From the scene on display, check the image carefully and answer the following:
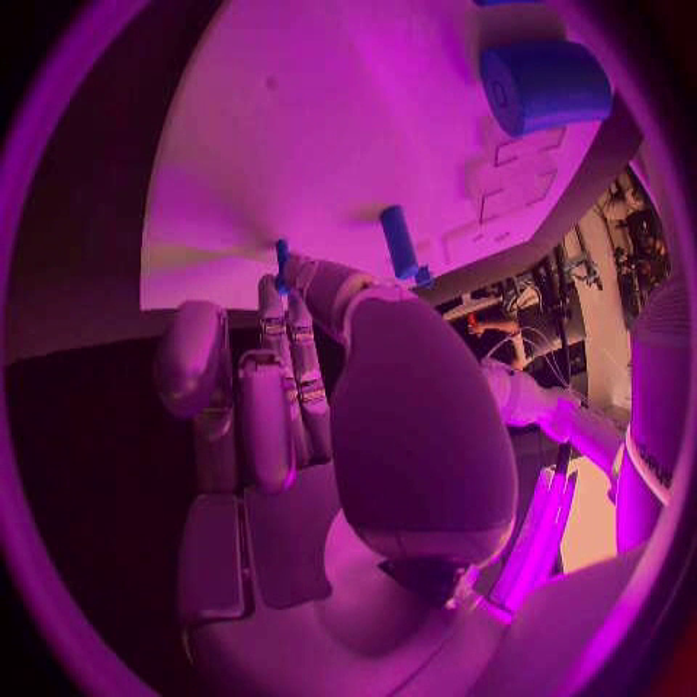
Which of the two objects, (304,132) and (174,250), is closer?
(304,132)

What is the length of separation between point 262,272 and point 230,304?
74 millimetres

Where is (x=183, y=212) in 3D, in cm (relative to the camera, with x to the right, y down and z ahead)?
(-7.0, -4.8, 6.1)

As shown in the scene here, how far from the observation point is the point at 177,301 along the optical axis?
5.33 inches

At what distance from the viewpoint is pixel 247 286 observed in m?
0.164

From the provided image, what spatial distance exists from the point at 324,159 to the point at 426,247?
160 mm

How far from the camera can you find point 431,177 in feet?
0.303

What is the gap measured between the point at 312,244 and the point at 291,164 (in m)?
0.062

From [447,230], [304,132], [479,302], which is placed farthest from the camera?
[479,302]

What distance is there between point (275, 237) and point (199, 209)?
4.8 cm

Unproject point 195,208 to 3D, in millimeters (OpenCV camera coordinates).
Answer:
(-65, -49, 63)

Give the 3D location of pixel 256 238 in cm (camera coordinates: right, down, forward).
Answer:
(-5.1, -5.1, 10.1)

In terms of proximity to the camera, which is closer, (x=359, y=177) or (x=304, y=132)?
(x=304, y=132)

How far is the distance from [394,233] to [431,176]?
0.037 meters

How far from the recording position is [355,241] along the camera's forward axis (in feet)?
0.464

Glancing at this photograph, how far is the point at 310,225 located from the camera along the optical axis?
0.108 meters

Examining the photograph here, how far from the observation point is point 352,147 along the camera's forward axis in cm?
6.6

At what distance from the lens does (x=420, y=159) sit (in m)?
0.078

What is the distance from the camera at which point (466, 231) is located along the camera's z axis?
0.551 ft

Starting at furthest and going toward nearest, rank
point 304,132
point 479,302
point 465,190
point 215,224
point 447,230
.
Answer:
point 479,302, point 447,230, point 465,190, point 215,224, point 304,132

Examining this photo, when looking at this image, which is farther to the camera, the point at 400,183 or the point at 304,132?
the point at 400,183

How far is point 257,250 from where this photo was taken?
112 millimetres

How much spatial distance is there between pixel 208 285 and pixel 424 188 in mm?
166
